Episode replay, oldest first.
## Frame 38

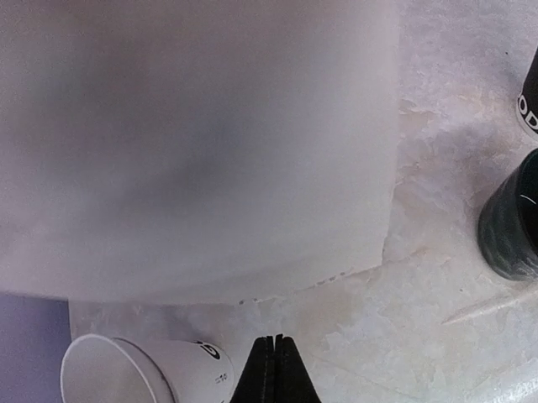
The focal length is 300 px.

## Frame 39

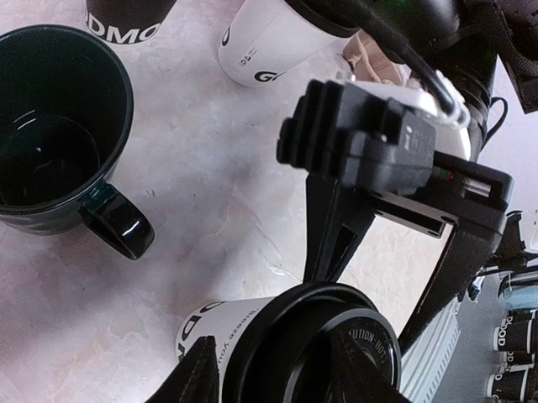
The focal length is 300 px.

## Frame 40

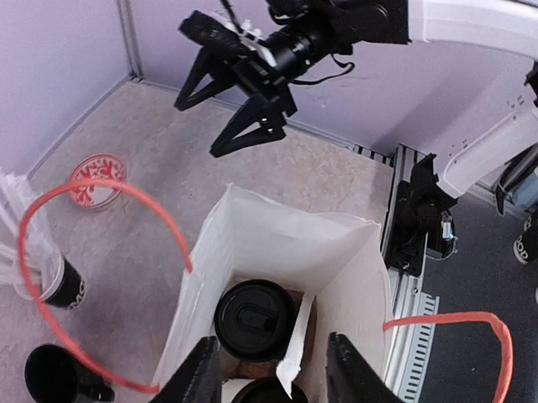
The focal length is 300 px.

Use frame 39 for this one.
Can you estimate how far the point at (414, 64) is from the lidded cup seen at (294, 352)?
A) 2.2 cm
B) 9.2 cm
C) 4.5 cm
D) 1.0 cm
B
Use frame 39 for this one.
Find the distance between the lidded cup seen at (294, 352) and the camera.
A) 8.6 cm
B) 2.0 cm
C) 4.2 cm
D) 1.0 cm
A
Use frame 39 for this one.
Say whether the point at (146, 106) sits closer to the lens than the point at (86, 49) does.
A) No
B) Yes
A
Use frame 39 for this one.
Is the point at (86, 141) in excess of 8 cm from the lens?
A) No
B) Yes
B
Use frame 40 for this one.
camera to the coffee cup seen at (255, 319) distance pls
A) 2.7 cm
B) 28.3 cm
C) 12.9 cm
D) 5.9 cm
B
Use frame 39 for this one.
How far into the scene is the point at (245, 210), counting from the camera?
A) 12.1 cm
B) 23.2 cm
B
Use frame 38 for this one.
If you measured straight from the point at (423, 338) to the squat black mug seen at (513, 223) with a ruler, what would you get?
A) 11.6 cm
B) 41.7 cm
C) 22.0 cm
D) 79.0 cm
A
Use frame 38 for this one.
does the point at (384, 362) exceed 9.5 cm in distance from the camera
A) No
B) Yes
B
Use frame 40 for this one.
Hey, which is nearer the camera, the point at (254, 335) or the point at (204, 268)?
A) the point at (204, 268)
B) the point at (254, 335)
A
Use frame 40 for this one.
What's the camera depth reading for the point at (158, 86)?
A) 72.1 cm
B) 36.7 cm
A
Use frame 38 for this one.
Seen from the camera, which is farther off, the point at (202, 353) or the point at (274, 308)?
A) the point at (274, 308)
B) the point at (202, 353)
A
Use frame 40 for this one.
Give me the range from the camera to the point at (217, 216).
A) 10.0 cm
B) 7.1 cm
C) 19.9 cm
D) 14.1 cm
C
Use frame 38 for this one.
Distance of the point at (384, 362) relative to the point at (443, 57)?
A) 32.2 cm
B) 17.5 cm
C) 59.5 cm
A
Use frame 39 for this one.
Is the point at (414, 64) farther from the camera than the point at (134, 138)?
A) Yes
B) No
B
